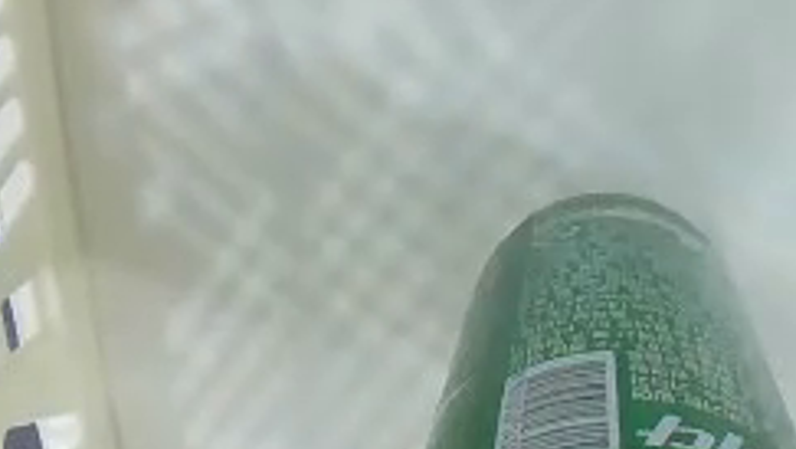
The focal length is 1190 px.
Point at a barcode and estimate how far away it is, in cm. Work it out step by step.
Location: (558, 421)
Endpoints: (499, 429), (614, 401)
Size in the image = sqrt((614 - 499)^2 + (429 - 401)^2) = 118 px
Actual size: about 1.2 cm
Distance from the camera = focal length * actual size / size in the image = 1190 * 1.2 / 118 = 12.1 cm
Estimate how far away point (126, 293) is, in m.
0.228
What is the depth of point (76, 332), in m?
0.221
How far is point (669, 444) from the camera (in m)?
0.115
